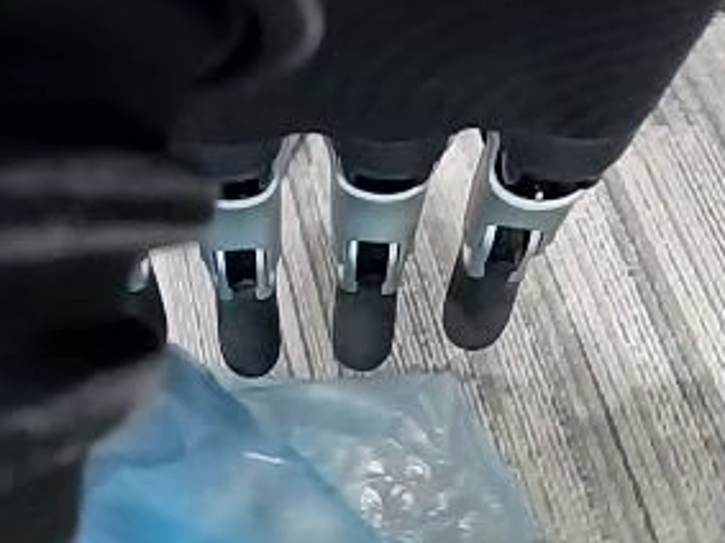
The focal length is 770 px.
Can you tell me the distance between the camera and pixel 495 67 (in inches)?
2.78

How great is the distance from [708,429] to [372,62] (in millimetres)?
370

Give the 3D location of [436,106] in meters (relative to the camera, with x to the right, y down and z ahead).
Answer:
(0.007, -0.015, 0.075)

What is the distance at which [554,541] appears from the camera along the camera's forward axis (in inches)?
14.01

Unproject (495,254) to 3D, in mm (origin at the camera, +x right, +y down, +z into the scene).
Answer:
(23, -2, 139)

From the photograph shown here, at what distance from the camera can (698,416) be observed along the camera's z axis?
38.6 cm

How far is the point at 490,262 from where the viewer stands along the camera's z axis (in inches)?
5.58

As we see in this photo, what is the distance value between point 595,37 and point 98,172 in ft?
0.139

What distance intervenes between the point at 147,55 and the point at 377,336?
0.349 ft

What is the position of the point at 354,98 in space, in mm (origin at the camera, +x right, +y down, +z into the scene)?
(-1, -15, 72)

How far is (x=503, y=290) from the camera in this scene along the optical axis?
0.148m

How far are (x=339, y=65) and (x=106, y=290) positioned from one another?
2.7 cm

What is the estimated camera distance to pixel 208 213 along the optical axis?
0.219 feet

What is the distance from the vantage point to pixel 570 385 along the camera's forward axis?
39.2 centimetres

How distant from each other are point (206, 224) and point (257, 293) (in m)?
0.081

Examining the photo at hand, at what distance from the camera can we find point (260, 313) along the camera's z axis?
0.150m

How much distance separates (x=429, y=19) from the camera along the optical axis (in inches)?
2.54
